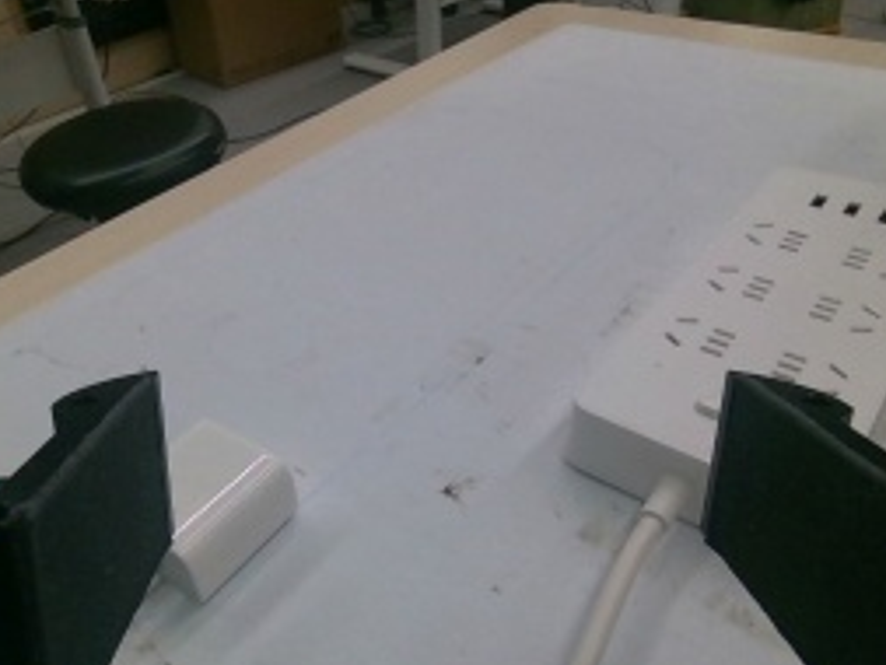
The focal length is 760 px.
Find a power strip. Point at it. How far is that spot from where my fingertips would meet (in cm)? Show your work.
Where the fingertips would meet: pixel (436, 459), depth ≈ 11.4 cm
Power strip: pixel (800, 299), depth ≈ 29.5 cm
Ahead = object depth - fingertip depth = 29.5 - 11.4 = 18.1 cm
Right of the fingertips ≈ 15.7 cm
Down from the fingertips ≈ -5.1 cm
Total distance = √(ahead² + right² + down²) = √(18.1² + 15.7² + (-5.1)²) = 24.5 cm
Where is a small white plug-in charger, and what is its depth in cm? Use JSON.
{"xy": [232, 498], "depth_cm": 24.8}
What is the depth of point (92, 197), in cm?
106.5
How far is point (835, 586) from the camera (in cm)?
8.0
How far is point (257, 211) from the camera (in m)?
0.45
